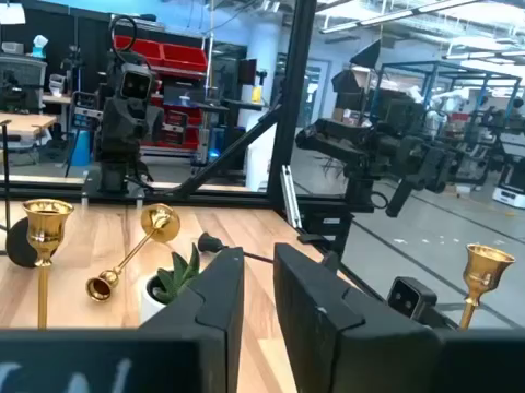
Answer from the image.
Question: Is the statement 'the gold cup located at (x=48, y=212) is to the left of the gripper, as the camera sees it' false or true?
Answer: true

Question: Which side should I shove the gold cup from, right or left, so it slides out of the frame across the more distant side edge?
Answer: left

